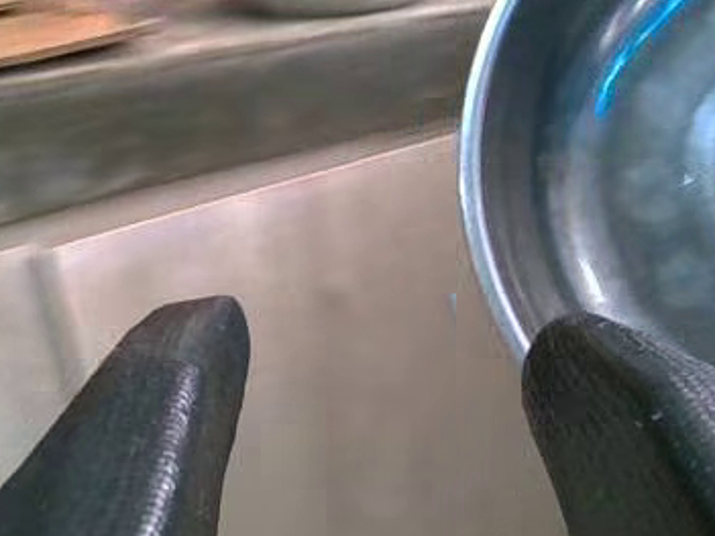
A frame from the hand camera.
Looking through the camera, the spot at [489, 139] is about 18.3 centimetres away.
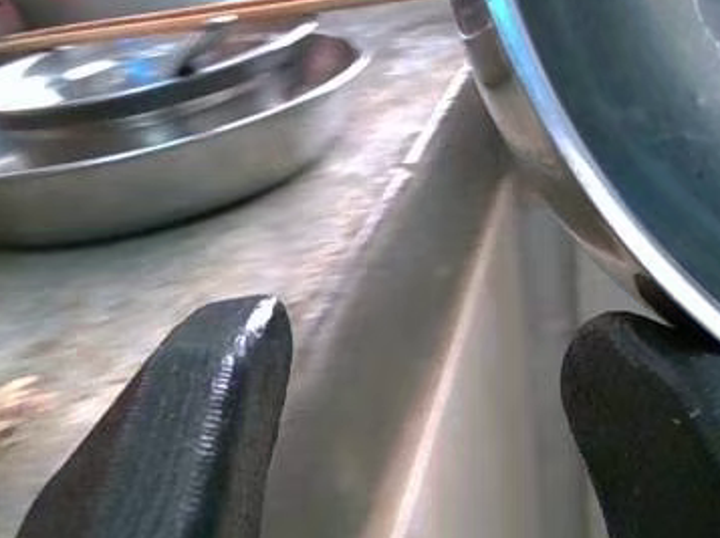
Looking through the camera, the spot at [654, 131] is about 12.5 centimetres away.
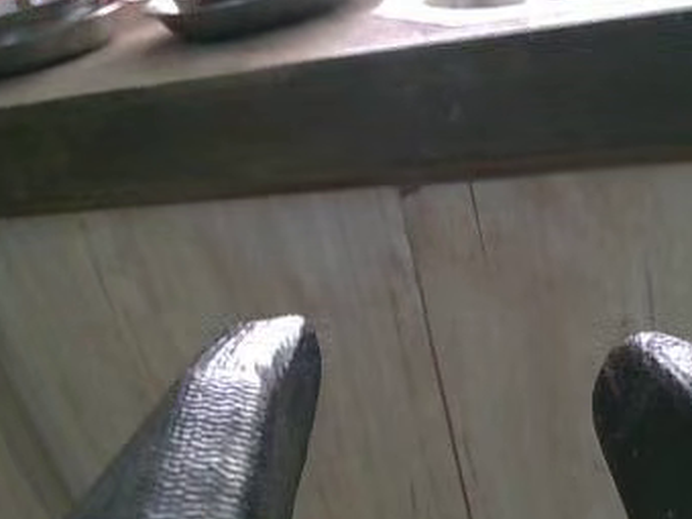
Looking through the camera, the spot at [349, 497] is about 71.6 centimetres away.
